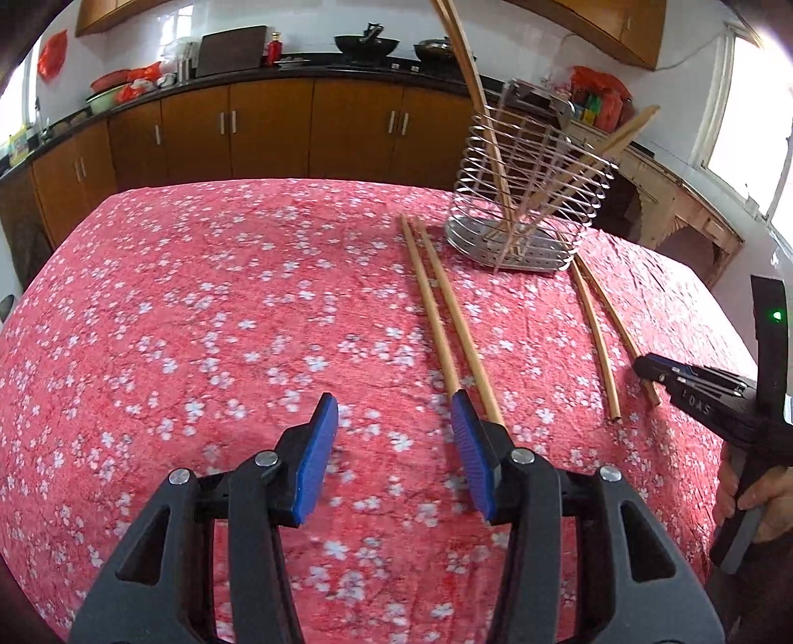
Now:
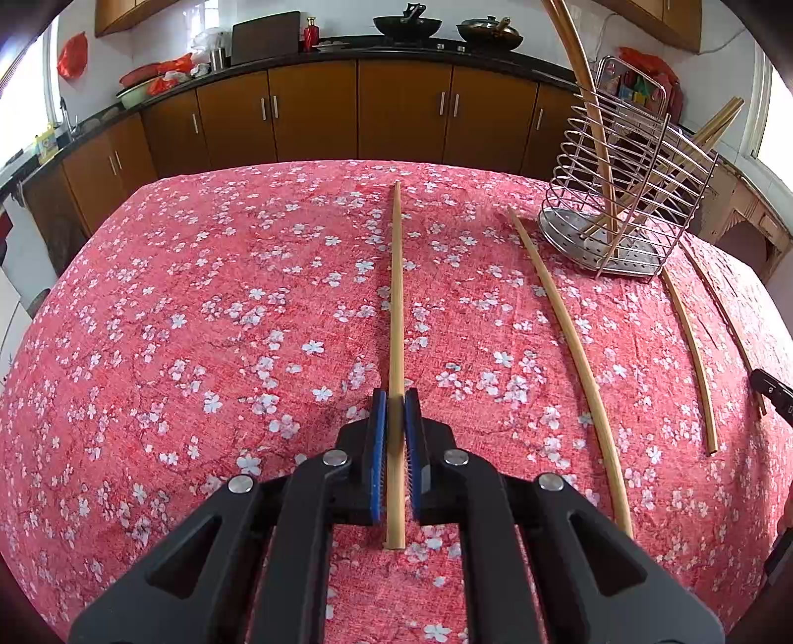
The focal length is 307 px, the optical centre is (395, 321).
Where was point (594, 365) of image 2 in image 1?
[480, 340]
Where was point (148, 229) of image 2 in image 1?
[118, 235]
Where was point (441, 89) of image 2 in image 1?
[392, 108]
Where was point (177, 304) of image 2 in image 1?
[144, 295]
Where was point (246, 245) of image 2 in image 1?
[199, 249]
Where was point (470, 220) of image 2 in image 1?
[384, 229]
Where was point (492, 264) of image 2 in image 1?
[396, 263]
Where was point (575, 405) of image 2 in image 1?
[458, 370]
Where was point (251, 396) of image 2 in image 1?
[198, 359]
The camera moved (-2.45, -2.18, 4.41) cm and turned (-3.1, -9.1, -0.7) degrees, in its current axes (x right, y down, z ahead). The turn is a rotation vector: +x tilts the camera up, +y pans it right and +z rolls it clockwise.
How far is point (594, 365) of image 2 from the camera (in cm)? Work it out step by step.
Match in image 1: (480, 340)
Lens distortion: too large to triangulate
Estimated depth ~ 14.5 cm
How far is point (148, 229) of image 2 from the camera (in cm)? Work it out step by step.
Match in image 1: (118, 235)
Lens distortion: too large to triangulate
Estimated depth ~ 21.2 cm
